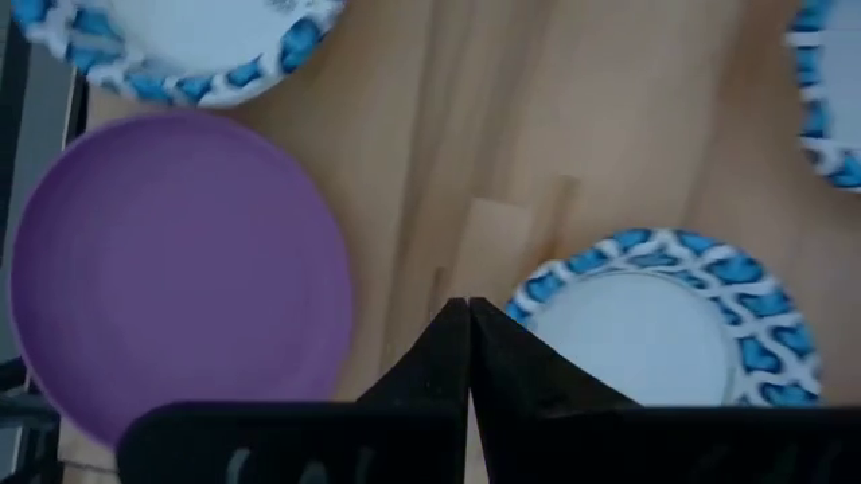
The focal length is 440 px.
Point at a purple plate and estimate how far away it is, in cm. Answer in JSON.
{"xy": [182, 262], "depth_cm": 24.7}
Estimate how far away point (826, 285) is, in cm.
27.2
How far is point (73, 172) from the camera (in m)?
0.229
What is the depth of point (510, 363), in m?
0.071
